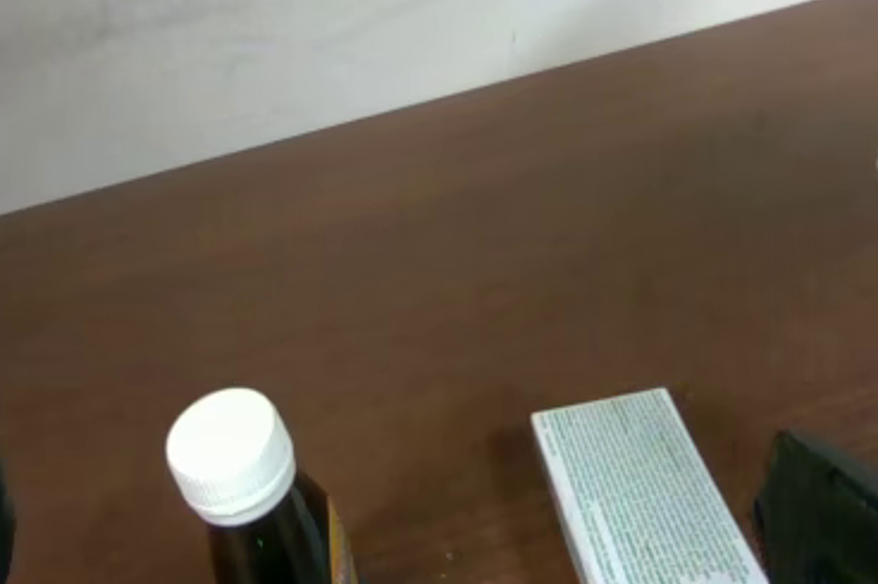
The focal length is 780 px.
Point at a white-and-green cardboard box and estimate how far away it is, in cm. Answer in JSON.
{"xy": [671, 578], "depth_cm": 22.6}
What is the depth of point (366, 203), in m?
0.521
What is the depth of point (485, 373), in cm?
35.7
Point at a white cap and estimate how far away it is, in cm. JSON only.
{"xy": [227, 439], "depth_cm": 17.3}
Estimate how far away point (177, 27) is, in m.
0.599
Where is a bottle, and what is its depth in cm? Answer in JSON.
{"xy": [285, 570], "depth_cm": 18.6}
